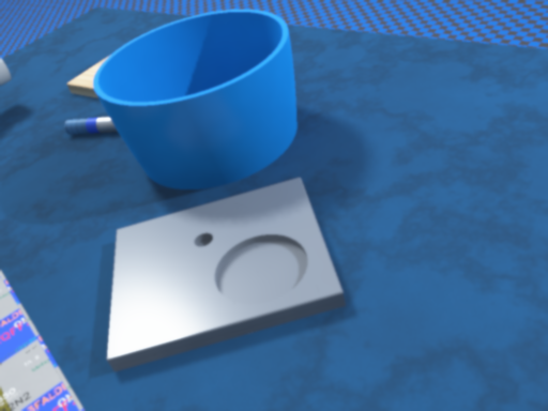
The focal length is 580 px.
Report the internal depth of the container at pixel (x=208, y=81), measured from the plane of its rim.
5.7 cm
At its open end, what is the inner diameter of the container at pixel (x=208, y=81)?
10.9 cm
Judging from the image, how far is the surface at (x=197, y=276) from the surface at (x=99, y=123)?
18.9 cm
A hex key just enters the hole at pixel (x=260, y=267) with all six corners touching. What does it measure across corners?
4.3 cm
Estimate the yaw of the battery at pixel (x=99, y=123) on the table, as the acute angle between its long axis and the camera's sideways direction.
14°
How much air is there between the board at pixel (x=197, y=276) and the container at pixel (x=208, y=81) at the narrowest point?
2.3 cm
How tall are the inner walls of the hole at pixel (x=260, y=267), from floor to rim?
0.4 cm
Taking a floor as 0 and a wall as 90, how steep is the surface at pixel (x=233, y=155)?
82°
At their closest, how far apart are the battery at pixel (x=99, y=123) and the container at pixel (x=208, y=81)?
2.8 cm
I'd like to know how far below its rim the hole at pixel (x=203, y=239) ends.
0.5 cm
